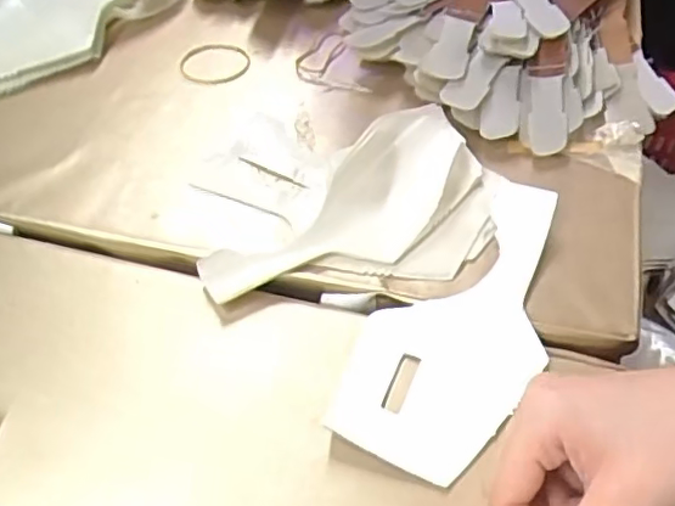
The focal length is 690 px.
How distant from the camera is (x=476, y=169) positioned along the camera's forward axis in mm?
420

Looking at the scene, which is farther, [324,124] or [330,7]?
[330,7]

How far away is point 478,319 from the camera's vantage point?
1.236 ft

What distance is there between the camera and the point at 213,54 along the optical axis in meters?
0.512

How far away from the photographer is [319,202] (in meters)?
0.418

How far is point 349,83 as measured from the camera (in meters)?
0.489

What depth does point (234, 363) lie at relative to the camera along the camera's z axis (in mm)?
376

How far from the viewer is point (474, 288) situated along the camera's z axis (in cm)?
38.4

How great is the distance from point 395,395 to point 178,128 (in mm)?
234

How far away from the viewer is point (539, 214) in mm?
395

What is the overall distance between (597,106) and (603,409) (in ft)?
0.819

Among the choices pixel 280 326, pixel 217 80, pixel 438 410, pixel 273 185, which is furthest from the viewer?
pixel 217 80

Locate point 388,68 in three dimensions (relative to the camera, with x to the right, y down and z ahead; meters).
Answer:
(0.036, -0.129, 0.479)

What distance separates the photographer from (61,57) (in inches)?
19.39

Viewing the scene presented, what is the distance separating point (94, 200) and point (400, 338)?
0.212m

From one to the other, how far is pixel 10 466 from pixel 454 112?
32.3 cm

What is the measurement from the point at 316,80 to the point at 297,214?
0.408ft

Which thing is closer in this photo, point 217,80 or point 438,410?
point 438,410

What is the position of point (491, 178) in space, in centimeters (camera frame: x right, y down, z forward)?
(9.4, -4.6, 42.0)

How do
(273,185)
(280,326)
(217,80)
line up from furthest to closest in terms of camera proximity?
(217,80) → (273,185) → (280,326)

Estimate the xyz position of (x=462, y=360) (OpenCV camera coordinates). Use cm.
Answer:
(6.7, 5.7, 36.6)

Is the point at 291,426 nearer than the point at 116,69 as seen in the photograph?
Yes

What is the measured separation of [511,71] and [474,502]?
0.884 feet
